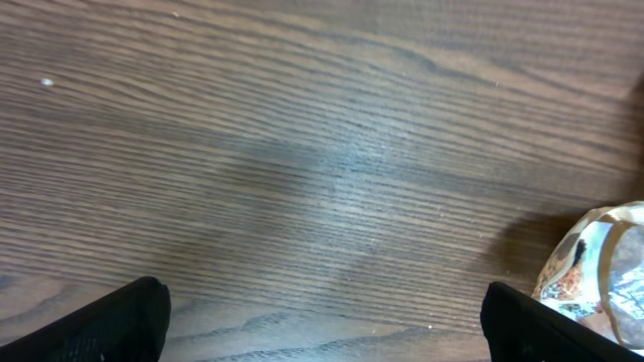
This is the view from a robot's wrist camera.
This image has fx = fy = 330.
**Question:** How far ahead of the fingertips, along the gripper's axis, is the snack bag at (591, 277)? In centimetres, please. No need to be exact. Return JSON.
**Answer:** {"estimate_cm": 5}

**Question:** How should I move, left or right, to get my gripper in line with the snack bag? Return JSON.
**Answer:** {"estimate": "right"}

